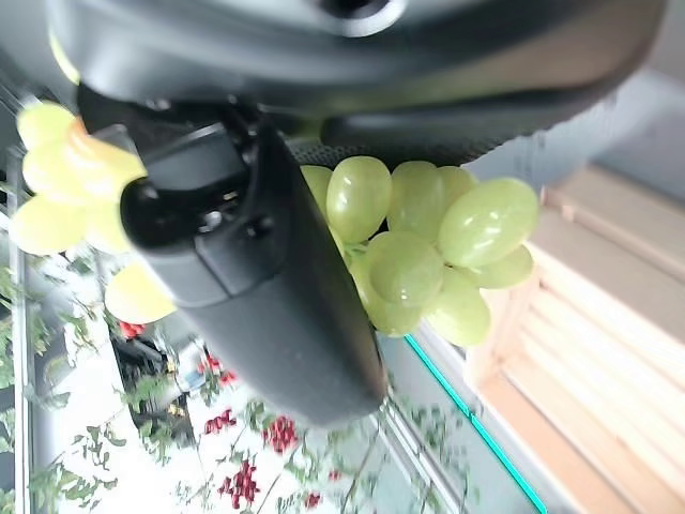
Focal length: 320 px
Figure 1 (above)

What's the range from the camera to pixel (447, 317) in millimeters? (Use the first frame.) 107
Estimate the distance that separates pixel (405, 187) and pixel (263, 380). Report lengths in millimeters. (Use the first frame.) 69
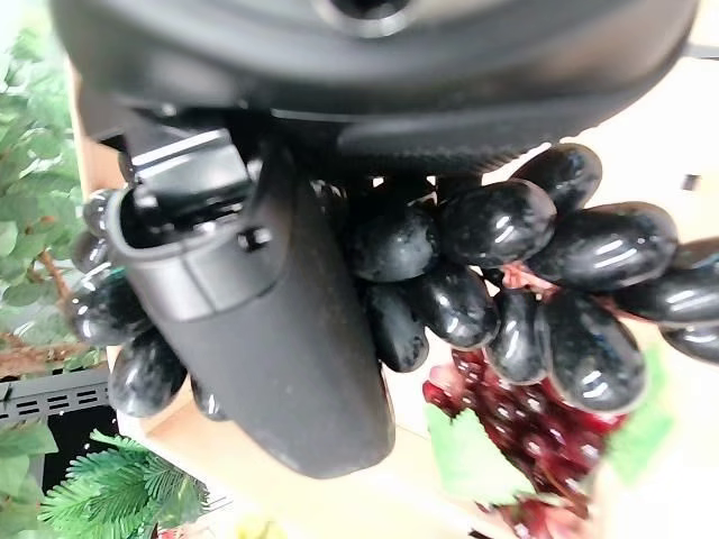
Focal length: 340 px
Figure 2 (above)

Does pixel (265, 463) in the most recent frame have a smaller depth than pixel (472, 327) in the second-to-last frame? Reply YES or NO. NO
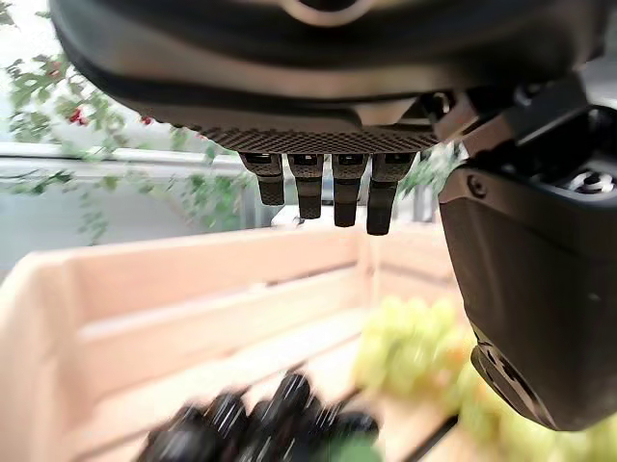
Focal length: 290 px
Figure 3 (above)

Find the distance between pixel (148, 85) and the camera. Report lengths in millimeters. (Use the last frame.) 54
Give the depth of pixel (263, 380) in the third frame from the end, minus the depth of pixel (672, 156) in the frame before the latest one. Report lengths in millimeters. -101
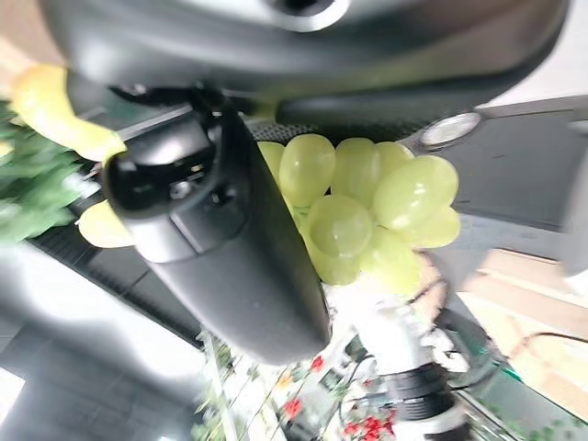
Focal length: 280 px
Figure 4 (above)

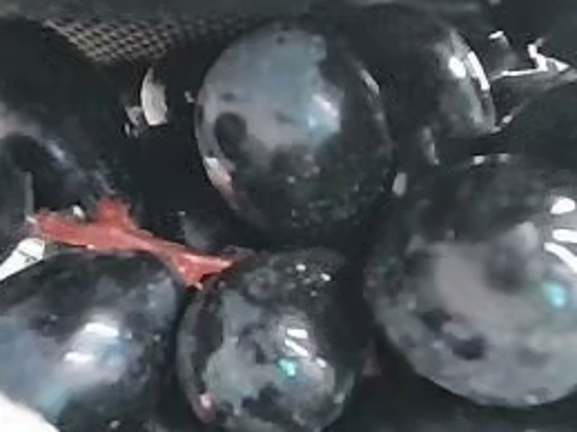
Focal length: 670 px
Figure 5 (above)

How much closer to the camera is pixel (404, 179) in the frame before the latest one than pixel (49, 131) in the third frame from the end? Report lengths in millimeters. 580
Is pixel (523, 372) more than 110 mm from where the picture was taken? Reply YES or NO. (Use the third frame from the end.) NO
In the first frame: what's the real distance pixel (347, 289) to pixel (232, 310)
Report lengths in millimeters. 27
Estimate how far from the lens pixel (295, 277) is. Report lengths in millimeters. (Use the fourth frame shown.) 78
